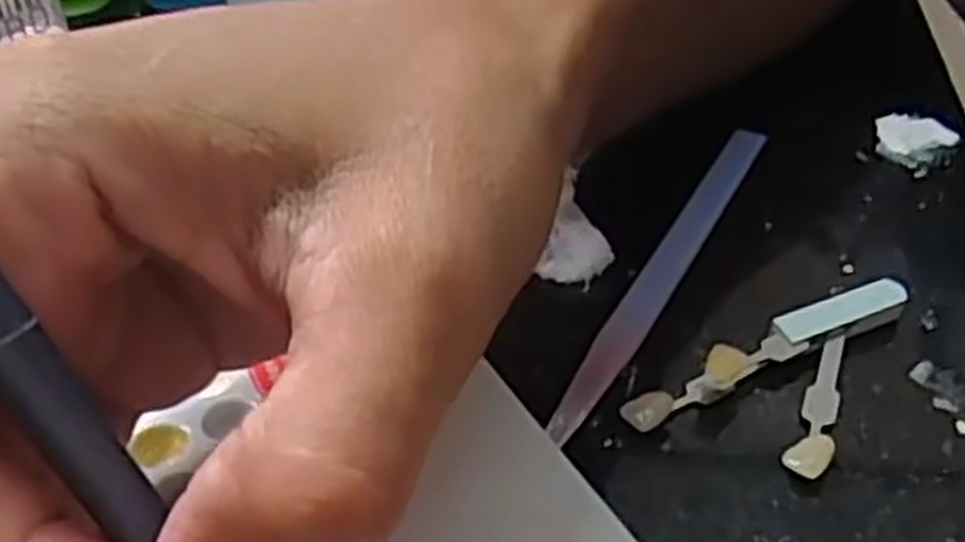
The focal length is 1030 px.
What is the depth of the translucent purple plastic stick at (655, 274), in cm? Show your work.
Edge pixels: (759, 134), (553, 443)
Real span ≈ 9.1 cm
Apparent span = √((759 − 553)² + (443 − 134)²) = 371 px
Depth = focal length × real span ÷ apparent span = 1030 × 9.1 ÷ 371 = 25.3 cm
